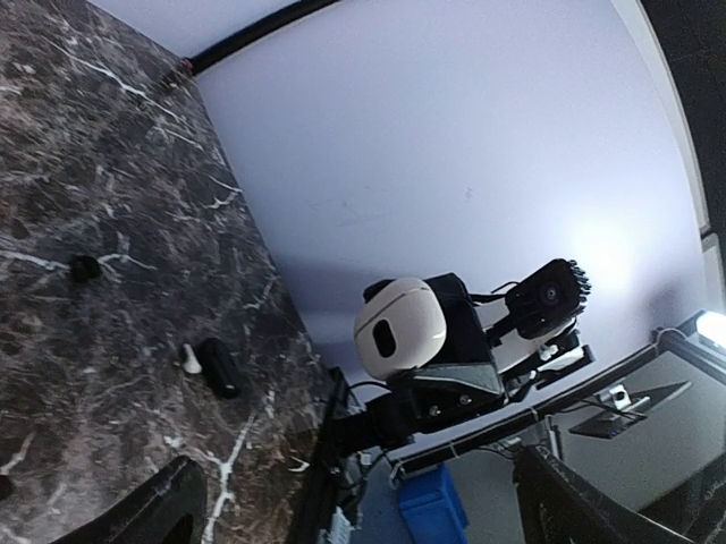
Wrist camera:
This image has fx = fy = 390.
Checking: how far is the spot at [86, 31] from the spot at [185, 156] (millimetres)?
236
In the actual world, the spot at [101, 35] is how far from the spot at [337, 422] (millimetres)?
680
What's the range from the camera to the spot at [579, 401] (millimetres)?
757
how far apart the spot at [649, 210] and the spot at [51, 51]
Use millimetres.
1073
